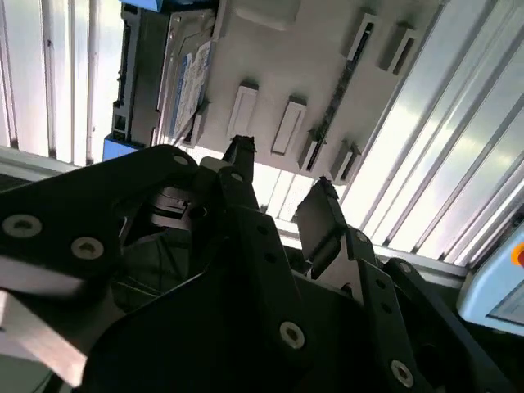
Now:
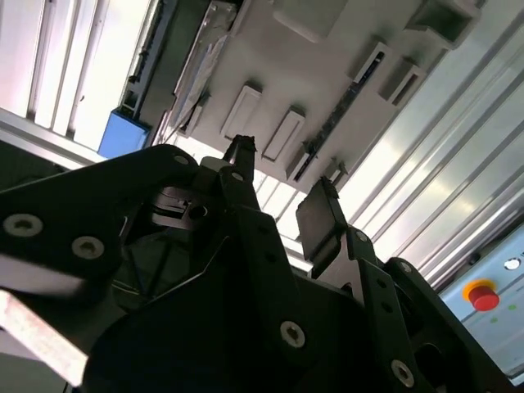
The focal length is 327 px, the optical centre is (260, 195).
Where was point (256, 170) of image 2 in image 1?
[267, 166]
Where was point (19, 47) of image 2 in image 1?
[30, 94]
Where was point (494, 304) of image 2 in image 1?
out of view
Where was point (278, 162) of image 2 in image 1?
[288, 155]
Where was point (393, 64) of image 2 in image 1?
[387, 32]
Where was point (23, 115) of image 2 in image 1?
[46, 155]
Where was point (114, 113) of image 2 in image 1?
[107, 139]
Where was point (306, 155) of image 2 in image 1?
[314, 143]
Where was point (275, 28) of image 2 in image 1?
[258, 22]
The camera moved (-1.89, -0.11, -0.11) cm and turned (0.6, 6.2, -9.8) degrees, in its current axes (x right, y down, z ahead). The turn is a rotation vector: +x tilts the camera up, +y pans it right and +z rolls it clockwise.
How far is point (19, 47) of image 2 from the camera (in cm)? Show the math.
In image 1: (30, 94)
Lens distortion: small
Without the rotation = (30, 94) rotated by (-0.6, -6.2, 9.8) degrees = (-3, 45)
Parallax in x = -3 - 19 = -22 px
Pixels from centre = -3 - 260 = -263 px
Depth = (focal length * move right - pixels from centre * move ahead) / parallax = (327 * (-1.89) - (-263) * (-0.11)) / (-22) = (-618.03 - 28.93) / (-22) = -646.96 / (-22) = 29.4 cm
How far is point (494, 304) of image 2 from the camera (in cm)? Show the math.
In image 1: out of view, so can't triangulate
Depth ≈ 37.1 cm
